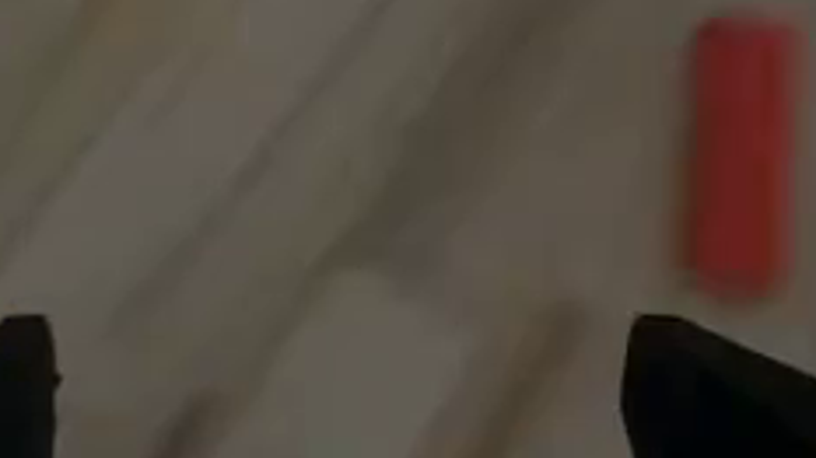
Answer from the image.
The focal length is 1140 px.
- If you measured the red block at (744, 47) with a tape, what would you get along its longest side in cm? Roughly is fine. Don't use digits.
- Eight centimetres
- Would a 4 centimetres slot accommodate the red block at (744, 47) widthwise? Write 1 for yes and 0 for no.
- 1
